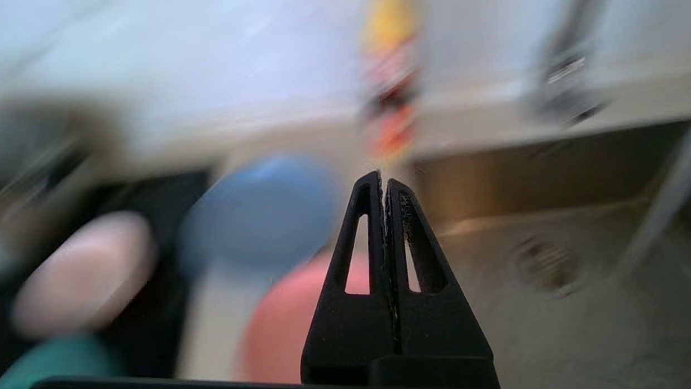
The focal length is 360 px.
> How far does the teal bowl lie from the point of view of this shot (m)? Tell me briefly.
Close to 0.387 meters.
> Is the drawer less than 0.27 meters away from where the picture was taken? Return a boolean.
I can't find the drawer in this picture.
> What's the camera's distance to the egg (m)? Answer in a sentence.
No egg in view, so I can't say.
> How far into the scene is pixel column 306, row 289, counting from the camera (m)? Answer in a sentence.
It's about 0.418 meters away.
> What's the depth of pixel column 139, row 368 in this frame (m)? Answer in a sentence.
It's 0.401 meters away.
